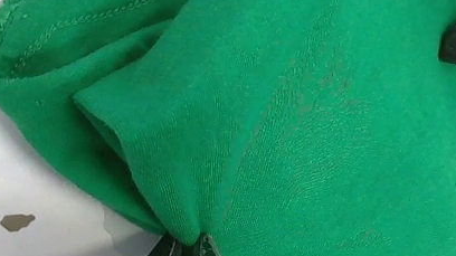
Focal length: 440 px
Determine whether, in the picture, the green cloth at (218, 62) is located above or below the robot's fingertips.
above
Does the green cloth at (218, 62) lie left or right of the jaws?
right
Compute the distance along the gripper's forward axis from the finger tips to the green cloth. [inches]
1.1 inches
